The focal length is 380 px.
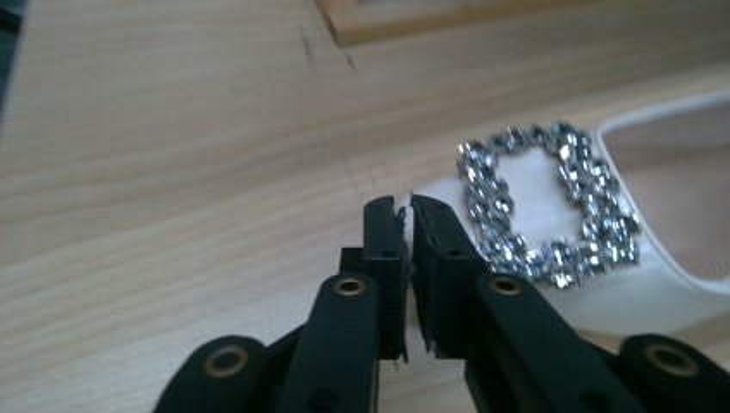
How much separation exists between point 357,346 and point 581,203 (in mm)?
84

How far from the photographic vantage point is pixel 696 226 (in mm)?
159

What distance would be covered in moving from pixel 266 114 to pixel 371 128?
0.169 ft

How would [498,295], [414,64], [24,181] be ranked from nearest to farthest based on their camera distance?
1. [498,295]
2. [24,181]
3. [414,64]

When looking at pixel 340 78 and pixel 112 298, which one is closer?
pixel 112 298

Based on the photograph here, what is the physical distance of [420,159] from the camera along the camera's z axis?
170mm

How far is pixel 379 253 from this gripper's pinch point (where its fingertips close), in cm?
3.4

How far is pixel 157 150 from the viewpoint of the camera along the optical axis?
169mm

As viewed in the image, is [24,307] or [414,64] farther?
[414,64]

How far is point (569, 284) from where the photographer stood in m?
0.10

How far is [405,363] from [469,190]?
6.2 centimetres

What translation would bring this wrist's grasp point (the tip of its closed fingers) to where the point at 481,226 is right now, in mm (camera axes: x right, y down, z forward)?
(23, -2, -9)

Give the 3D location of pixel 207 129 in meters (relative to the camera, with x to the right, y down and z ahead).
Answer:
(-0.075, -0.036, 0.176)

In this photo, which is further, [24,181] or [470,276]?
[24,181]

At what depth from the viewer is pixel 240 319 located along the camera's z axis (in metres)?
0.13

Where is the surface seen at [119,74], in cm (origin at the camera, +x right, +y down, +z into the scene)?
(-12.9, -6.9, 19.4)

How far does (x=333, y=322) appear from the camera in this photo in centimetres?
6.3

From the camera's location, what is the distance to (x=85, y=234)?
146 millimetres

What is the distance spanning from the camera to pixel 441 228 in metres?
0.09

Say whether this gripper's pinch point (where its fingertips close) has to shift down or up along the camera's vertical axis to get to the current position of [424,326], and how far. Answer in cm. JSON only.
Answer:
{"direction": "down", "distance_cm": 2.0}

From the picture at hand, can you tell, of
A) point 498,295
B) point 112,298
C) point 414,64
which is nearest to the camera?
point 498,295

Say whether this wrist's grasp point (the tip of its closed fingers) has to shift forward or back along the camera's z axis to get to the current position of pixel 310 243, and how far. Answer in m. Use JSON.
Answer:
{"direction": "forward", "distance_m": 0.033}

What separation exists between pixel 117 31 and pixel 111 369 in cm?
18.9

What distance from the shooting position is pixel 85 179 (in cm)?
15.9

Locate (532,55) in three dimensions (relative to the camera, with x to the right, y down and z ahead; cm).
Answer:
(9.6, -8.7, 21.4)

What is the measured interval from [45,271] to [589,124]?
246mm

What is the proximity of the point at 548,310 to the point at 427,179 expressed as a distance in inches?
4.12
